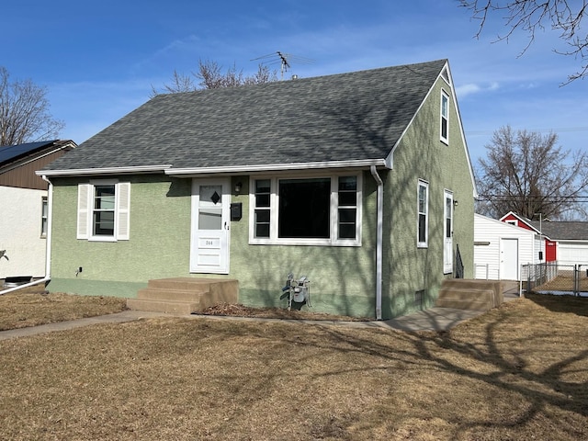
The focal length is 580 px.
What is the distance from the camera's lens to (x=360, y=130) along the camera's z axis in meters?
11.7

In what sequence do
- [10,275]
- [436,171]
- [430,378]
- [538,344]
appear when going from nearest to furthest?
[430,378], [538,344], [436,171], [10,275]

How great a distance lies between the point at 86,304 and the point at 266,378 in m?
6.91

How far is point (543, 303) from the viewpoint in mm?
15055

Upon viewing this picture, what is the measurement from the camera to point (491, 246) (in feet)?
100

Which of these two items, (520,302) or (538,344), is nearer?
(538,344)

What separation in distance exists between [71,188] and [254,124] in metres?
4.74

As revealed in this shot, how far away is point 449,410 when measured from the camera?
17.4ft

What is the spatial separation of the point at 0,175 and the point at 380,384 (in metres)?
16.4

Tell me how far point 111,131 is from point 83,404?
11589 millimetres

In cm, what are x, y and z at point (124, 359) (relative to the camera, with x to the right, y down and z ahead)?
(-205, 169, 699)

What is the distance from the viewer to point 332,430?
473 cm

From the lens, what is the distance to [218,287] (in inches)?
450

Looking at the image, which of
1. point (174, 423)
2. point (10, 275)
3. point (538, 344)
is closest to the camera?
point (174, 423)

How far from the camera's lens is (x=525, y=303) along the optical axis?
1485 centimetres

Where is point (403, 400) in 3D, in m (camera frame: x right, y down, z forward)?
(1.06, 1.73, 5.56)

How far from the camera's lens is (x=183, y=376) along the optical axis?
20.6 feet

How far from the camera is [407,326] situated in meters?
10.1

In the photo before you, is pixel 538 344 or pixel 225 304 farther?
pixel 225 304

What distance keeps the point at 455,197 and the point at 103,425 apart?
1306 centimetres

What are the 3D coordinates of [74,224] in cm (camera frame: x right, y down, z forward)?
(-529, 10, 1393)

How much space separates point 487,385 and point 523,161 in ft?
154
